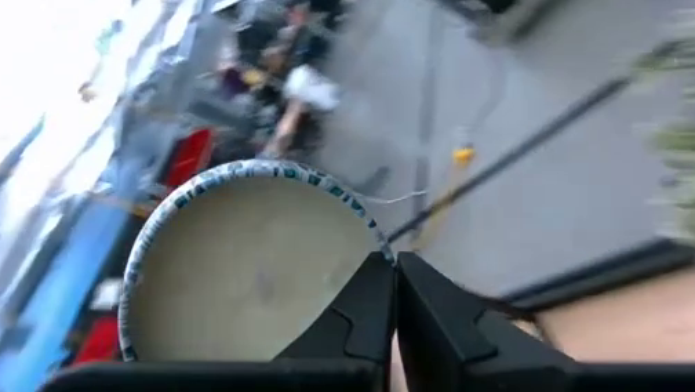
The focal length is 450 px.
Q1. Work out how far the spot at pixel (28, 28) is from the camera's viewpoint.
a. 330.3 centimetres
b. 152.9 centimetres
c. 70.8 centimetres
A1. a.

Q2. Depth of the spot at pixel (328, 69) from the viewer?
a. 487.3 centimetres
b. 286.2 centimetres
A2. a.

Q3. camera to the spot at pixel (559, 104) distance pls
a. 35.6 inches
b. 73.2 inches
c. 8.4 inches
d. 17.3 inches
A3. b.

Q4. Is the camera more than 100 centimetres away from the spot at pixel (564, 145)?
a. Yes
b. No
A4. a.

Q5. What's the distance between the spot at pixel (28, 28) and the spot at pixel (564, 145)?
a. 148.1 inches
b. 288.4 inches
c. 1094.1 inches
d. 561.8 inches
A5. a.

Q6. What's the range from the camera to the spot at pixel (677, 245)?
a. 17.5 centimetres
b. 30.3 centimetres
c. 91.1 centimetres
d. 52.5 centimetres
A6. b.

